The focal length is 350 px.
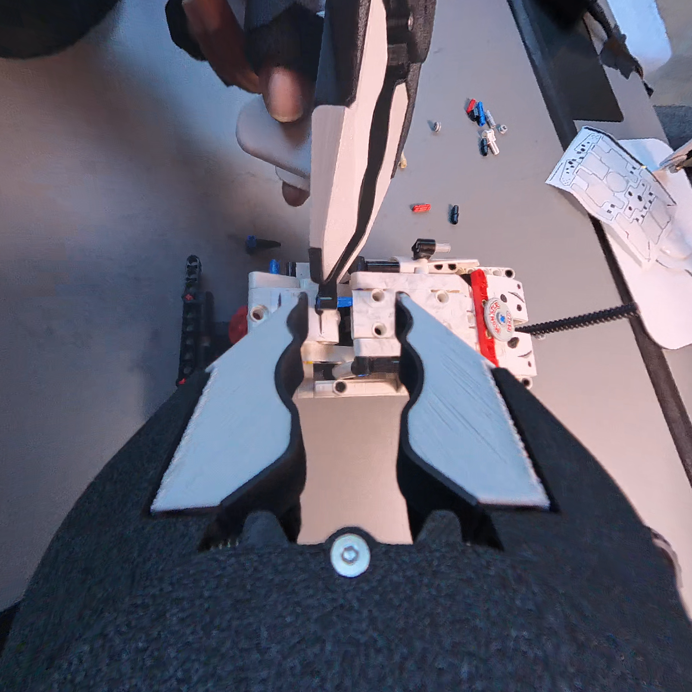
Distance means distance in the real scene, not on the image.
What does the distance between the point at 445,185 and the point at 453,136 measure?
0.181ft

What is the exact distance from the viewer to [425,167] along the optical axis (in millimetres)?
288

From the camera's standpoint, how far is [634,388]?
0.304 meters

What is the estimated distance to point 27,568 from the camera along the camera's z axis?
0.574 ft

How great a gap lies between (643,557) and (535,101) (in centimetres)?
43.3

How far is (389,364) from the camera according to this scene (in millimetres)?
158

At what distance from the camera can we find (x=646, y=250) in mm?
326

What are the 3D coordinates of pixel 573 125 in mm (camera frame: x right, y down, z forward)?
(243, -238, 354)

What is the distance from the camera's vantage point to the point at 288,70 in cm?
12.2

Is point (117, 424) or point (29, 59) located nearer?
point (117, 424)

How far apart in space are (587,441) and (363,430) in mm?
191

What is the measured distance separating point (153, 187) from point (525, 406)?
0.814 feet

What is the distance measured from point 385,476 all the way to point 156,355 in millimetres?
160

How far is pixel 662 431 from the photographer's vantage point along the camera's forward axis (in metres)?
0.303

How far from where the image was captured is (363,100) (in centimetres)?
12.1

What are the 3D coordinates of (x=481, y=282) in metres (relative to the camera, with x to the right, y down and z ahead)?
(0.073, -0.035, 0.181)

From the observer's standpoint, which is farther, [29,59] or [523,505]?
[29,59]

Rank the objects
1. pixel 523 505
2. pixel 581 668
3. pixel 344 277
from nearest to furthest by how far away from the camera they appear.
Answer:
pixel 581 668 → pixel 523 505 → pixel 344 277

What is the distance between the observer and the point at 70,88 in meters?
0.219

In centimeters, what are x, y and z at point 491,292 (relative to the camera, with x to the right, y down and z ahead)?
(8.1, -3.1, 18.9)

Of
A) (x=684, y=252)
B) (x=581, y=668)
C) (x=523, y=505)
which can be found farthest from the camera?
(x=684, y=252)

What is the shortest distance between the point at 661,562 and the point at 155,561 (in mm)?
80
